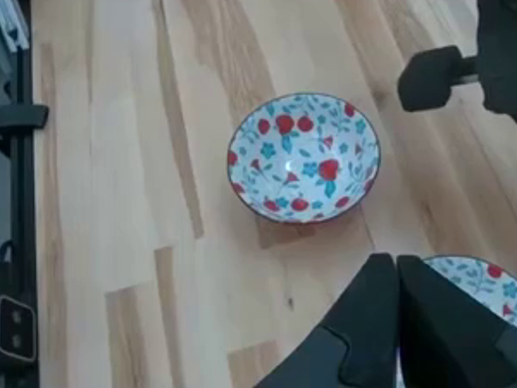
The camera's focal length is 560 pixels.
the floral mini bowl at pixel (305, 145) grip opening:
12 cm
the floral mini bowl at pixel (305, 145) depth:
49 cm
